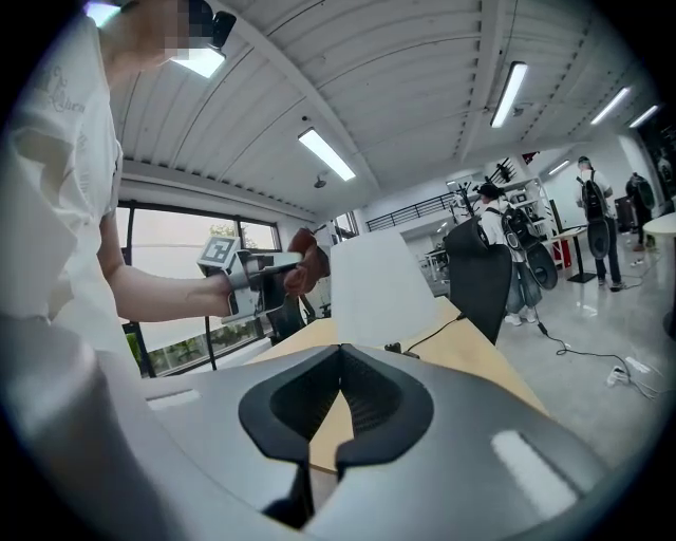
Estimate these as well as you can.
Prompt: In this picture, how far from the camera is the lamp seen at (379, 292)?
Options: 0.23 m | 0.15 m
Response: 0.23 m

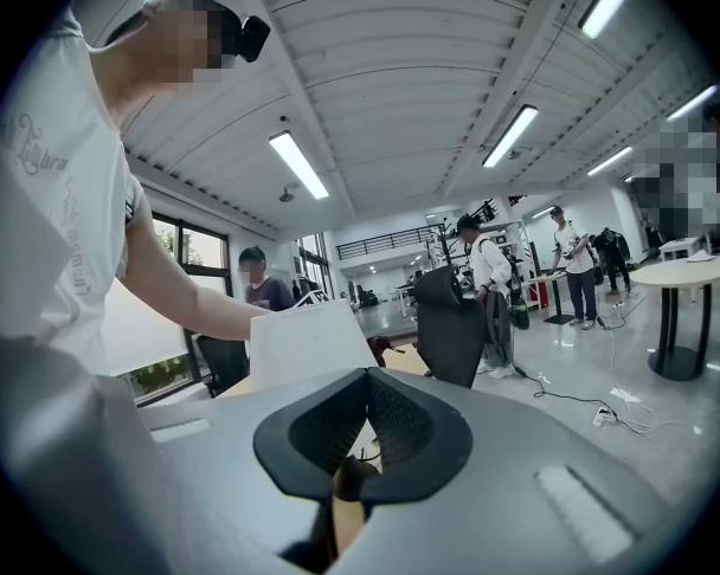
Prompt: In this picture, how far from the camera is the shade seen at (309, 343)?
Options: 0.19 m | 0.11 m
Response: 0.19 m

